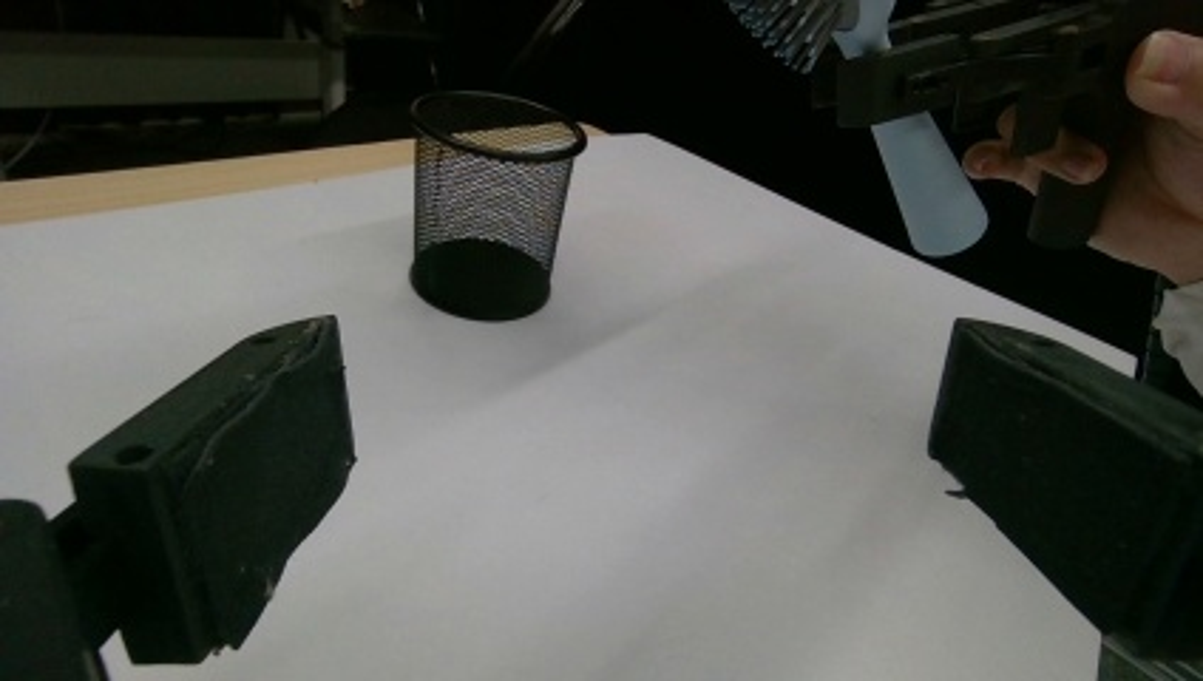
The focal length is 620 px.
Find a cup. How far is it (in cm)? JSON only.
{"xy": [483, 160], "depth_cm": 28.5}
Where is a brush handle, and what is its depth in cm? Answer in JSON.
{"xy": [937, 200], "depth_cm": 24.2}
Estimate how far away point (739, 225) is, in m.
0.539
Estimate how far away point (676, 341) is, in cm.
36.7
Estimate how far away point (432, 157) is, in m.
0.293
